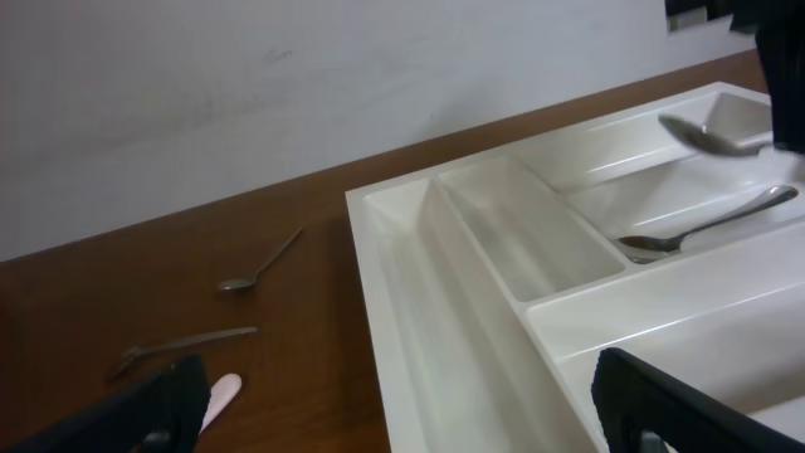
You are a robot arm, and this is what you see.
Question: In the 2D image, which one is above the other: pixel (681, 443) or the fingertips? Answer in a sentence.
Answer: The fingertips appear above pixel (681, 443) in the 2D image.

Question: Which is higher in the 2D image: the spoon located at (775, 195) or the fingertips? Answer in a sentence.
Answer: The spoon located at (775, 195) is higher in the 2D image.

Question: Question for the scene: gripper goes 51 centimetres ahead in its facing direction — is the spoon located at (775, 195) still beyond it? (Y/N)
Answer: N

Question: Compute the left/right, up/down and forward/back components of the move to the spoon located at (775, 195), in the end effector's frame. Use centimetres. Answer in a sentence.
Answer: In the end effector's own frame, reaching the spoon located at (775, 195) takes a move of 33.2 centimetres right, 6.1 centimetres down and 26.8 centimetres forward.

